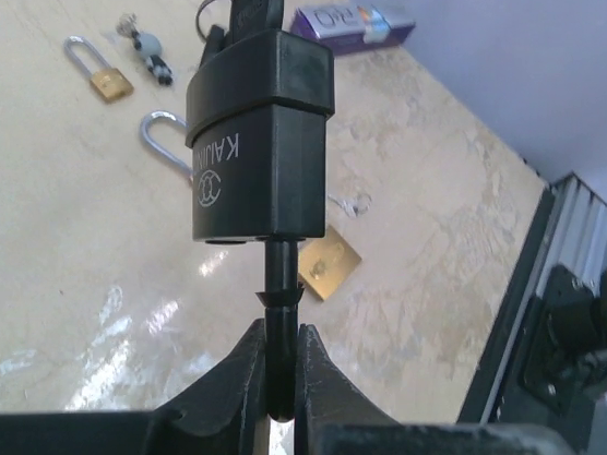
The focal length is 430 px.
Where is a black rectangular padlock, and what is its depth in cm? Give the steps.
Position in the image: (260, 98)
Edges: (260, 32), (260, 239)
Size in pixels = 239 - 32 = 207 px
True size: about 4.8 cm
Depth = focal length * true size / size in pixels = 430 * 4.8 / 207 = 10.0 cm
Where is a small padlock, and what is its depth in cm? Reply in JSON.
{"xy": [109, 82], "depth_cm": 40.1}
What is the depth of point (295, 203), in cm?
10.1
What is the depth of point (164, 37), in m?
0.457
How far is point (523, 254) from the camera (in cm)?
57.3
